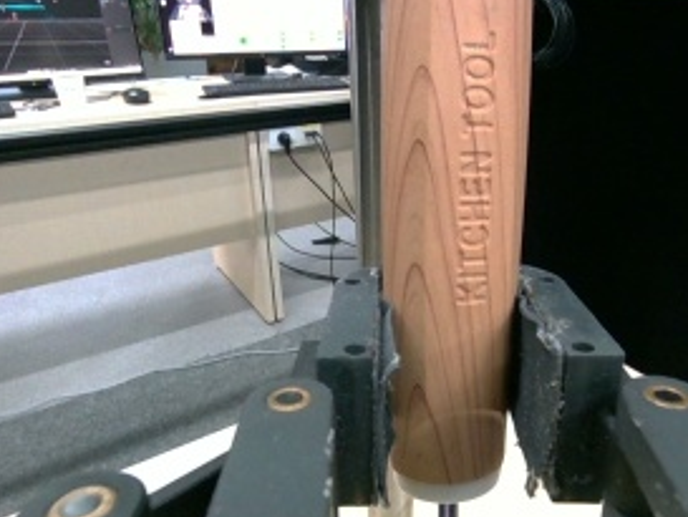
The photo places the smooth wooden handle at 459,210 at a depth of 0.3 feet.
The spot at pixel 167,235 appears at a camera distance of 5.2 feet.
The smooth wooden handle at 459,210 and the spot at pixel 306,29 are 6.6 feet apart.
